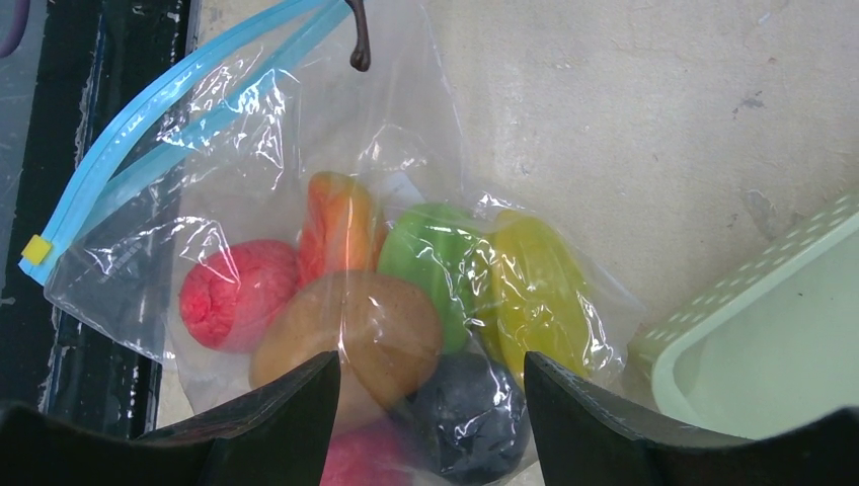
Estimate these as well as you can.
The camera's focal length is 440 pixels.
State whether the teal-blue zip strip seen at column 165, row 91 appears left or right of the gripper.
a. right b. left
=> b
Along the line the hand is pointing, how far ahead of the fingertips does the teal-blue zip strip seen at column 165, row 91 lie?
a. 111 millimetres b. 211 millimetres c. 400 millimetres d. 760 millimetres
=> a
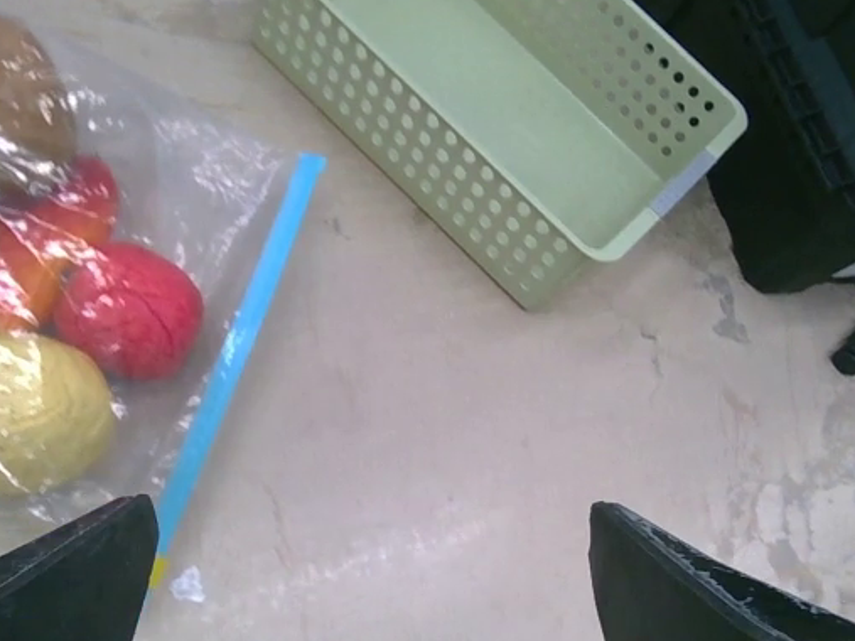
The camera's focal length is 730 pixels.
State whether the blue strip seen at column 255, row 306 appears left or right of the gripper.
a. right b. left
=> b
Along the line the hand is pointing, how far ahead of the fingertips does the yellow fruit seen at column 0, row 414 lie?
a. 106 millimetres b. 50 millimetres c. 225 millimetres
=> a
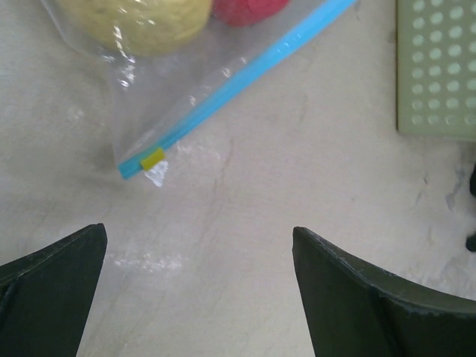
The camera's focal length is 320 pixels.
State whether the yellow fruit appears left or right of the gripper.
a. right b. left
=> b
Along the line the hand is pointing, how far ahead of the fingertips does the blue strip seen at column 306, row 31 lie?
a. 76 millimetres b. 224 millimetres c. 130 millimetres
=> c
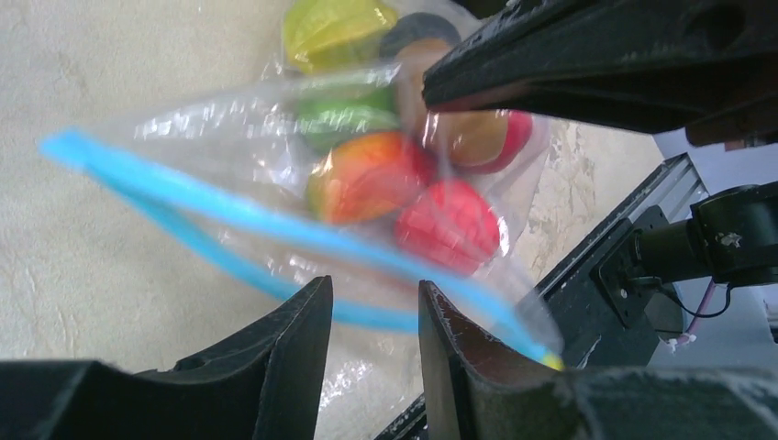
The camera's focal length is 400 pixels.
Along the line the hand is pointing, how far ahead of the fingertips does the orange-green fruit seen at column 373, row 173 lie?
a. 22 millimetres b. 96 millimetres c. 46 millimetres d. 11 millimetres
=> b
